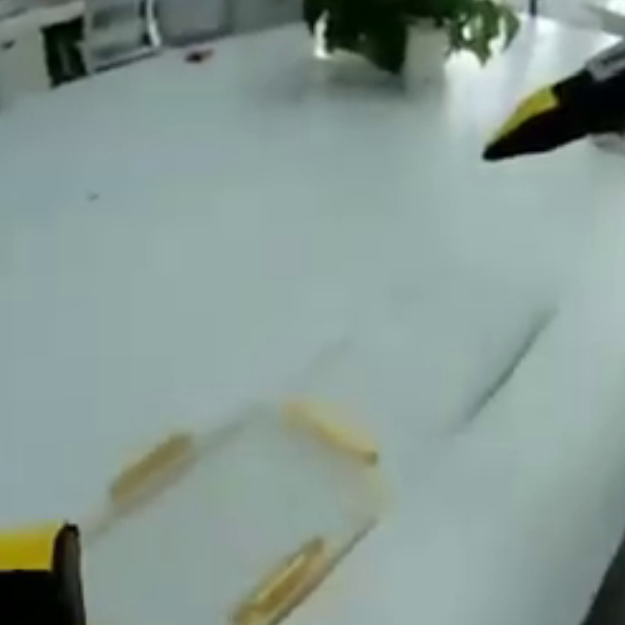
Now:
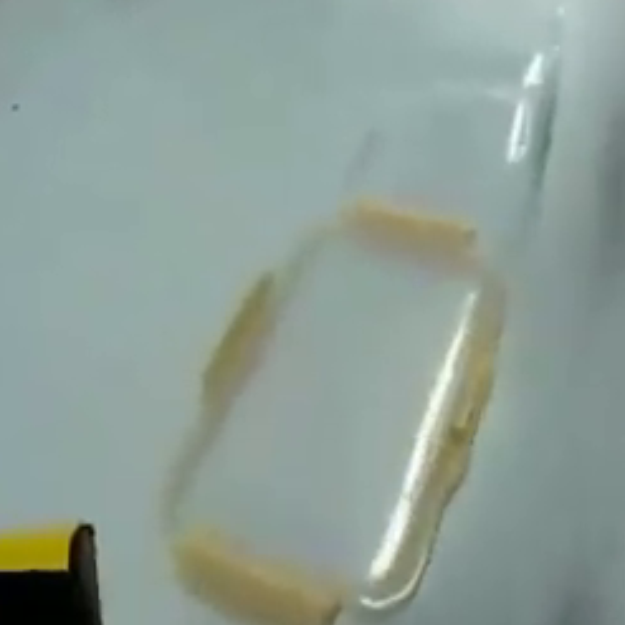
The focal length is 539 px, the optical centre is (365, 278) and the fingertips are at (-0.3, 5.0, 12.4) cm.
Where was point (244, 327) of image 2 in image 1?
[154, 465]
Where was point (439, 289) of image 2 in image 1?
[323, 495]
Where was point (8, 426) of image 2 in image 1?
out of view
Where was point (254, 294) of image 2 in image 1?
[168, 444]
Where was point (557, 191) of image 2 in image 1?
[480, 437]
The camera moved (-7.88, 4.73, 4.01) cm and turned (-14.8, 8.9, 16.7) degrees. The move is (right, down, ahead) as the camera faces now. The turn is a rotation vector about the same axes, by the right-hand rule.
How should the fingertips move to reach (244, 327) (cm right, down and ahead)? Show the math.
Same point in image 1: (154, 465)
Lens distortion: too large to triangulate
Depth by eye ≈ 23.1 cm
Right of the camera ≈ -5.3 cm
Down from the camera ≈ 2.2 cm
Offset = (right, down, depth) − fingertips = (-5.3, 2.2, 23.1) − (-0.3, 5.0, 12.4) = (-5.0, -2.8, 10.7) cm
Between the fingers? no
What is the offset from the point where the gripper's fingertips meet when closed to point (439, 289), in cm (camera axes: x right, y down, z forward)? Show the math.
Same point in image 1: (323, 495)
Lens distortion: noticeable, but triangulation still works here
With the camera's turn undone = (323, 495) rotated by (14.8, -8.9, -16.7) degrees = (286, 364)
Disparity in x = 286 − 439 = -153 px
Pixels from centre = 286 − 365 = -79 px
Depth = (focal length × move right − pixels from centre × move ahead) / disparity = (539 × (-7.88) − (-79) × 4.01) / (-153) = (-4247.32 − (-316.79)) / (-153) = -3930.53 / (-153) = 25.7 cm
Right of the camera = (x − centre x) × depth / focal length = (439 − 365) × 25.7 / 539 = 3.5 cm
Down from the camera = (y − centre y) × depth / focal length = (289 − 278) × 25.7 / 539 = 0.5 cm
Offset = (right, down, depth) − fingertips = (3.5, 0.5, 25.7) − (-0.3, 5.0, 12.4) = (3.8, -4.5, 13.3) cm
Between the fingers? no
